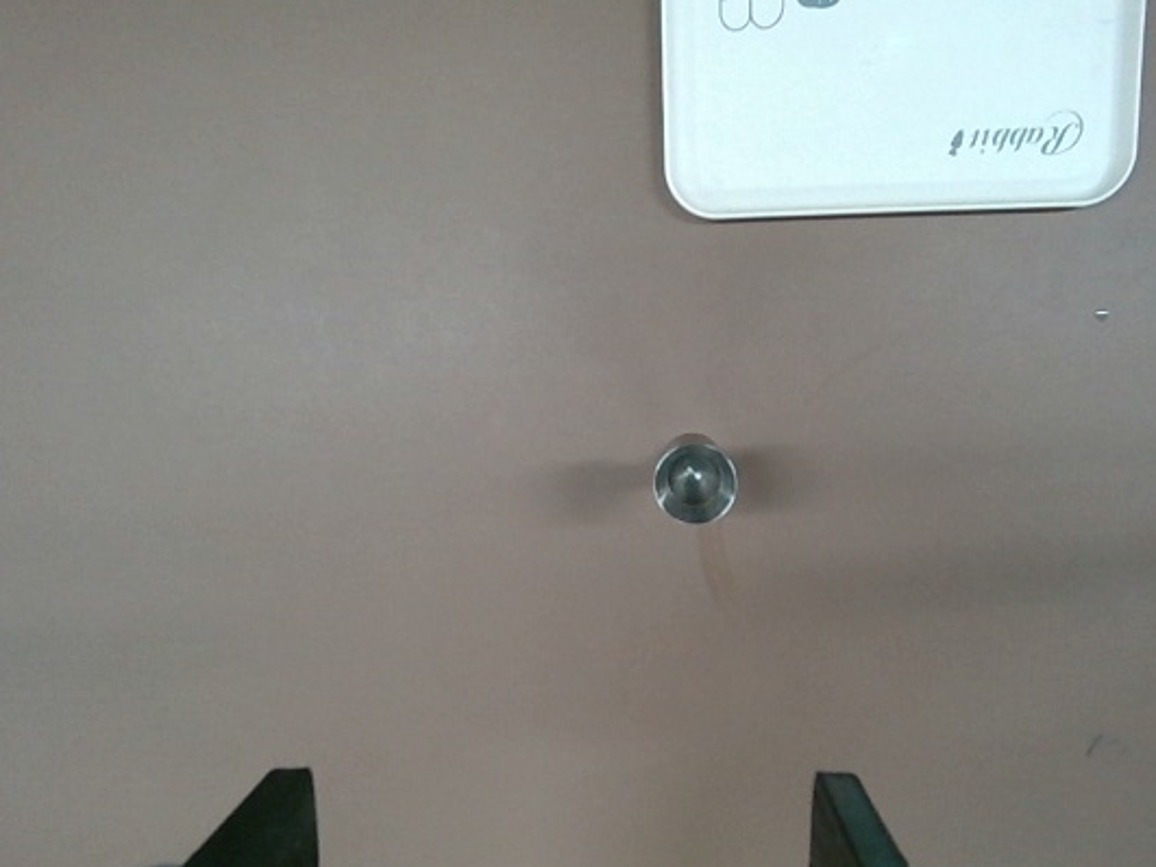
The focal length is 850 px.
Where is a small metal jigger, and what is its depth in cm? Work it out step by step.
Location: (693, 480)
Opposite edges: (654, 481), (739, 481)
Apparent size = 739 − 654 = 85 px
Actual size ≈ 5.9 cm
Distance from the camera = focal length × actual size ÷ apparent size = 850 × 5.9 ÷ 85 = 59.0 cm
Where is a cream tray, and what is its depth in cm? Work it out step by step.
Location: (906, 105)
Opposite edges: (662, 95), (1139, 95)
Apparent size = 1139 − 662 = 477 px
Actual size ≈ 31.5 cm
Distance from the camera = focal length × actual size ÷ apparent size = 850 × 31.5 ÷ 477 = 56.1 cm
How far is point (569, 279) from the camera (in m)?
0.584
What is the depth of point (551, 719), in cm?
63.1
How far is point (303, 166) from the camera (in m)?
0.577
